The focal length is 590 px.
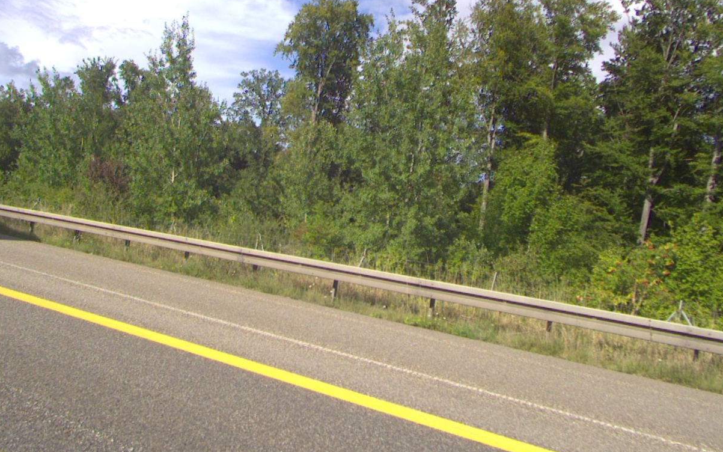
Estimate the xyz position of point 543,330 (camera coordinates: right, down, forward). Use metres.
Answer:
(2.87, 1.62, 9.83)

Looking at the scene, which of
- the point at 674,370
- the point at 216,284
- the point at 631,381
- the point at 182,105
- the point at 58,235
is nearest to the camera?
the point at 631,381

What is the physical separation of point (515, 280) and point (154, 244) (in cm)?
1092

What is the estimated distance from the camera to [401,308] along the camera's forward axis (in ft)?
34.5

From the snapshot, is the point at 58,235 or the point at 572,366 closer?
the point at 572,366

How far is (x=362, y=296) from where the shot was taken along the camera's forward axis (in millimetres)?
11854

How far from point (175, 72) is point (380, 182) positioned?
1288 cm

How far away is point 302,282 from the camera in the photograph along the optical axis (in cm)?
1208

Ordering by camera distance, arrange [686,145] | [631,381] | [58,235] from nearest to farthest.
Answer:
1. [631,381]
2. [58,235]
3. [686,145]

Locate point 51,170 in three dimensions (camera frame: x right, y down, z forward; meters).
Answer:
(-18.30, -3.16, 33.51)

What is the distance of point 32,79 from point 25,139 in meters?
3.59

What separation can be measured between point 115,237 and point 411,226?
10327 millimetres

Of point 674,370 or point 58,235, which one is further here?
point 58,235

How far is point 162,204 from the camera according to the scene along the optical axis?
27.3 metres

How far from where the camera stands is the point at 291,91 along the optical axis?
65927 millimetres

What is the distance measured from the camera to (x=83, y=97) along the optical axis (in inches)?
1384

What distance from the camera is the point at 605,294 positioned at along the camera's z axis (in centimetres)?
1785

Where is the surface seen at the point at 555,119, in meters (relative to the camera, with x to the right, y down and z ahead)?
(17.02, -9.10, 54.21)

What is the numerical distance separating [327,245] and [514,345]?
13694 millimetres

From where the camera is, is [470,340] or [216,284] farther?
[216,284]

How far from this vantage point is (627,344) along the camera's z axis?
962 centimetres

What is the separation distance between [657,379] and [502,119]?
51.1 m

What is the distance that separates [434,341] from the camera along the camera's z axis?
8.78m
